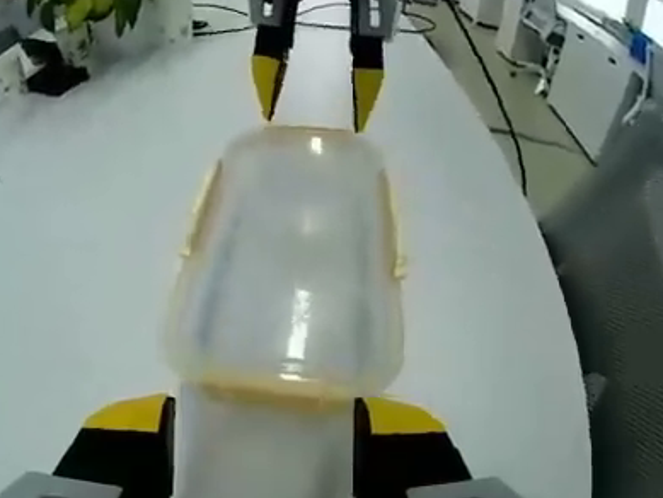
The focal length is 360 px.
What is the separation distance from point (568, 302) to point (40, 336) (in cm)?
44.8

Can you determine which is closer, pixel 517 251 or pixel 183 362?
pixel 183 362

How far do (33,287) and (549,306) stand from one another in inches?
16.81

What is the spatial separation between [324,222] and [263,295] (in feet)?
0.268

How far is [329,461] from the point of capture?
0.592ft

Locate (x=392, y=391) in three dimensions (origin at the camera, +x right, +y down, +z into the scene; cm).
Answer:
(4.1, 8.8, 21.2)

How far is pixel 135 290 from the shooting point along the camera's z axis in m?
0.231

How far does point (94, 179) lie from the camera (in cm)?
29.8

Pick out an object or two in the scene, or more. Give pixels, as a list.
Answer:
- clear container [294,263]

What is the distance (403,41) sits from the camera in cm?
61.8

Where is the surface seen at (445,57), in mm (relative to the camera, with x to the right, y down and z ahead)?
(1043, -1590, 2663)

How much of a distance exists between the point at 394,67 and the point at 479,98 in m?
2.101

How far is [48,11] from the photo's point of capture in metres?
0.364

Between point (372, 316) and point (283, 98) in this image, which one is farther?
point (283, 98)

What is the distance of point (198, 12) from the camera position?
0.685 meters

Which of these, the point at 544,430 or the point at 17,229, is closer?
the point at 544,430

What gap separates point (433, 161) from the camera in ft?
1.194

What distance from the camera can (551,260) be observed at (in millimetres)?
312
